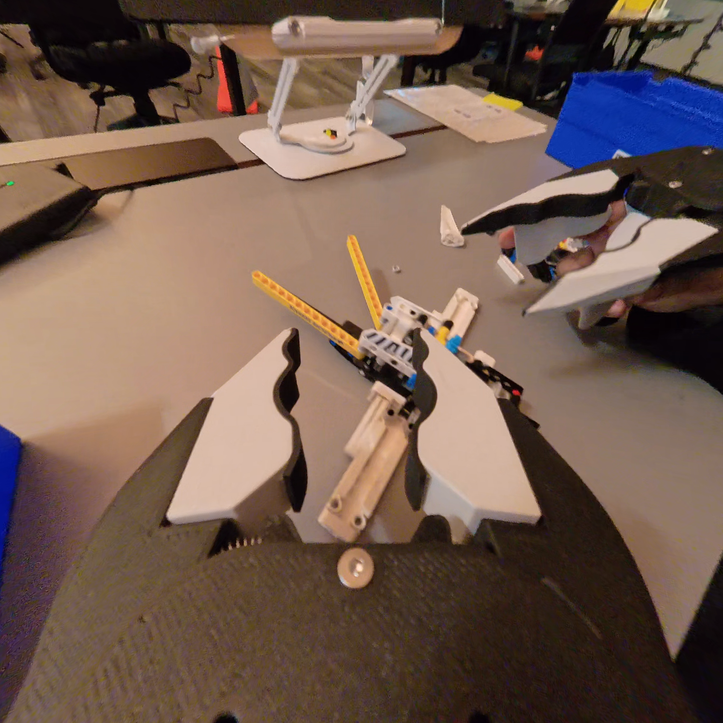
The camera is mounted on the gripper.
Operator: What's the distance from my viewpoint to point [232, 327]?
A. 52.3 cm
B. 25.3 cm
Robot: B. 25.3 cm
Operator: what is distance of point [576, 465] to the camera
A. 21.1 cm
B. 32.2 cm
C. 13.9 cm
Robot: A. 21.1 cm
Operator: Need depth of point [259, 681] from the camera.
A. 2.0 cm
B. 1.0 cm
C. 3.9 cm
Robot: C. 3.9 cm
